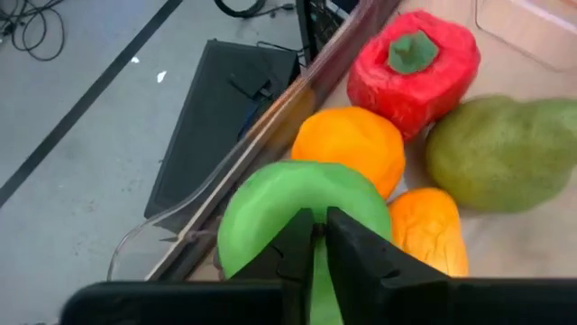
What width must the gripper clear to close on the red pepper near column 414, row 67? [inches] 2.6 in.
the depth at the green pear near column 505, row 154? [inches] 6.3 in.
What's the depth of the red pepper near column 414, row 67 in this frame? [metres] 0.165 m.
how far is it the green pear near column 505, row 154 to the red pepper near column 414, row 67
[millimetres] 70 mm.
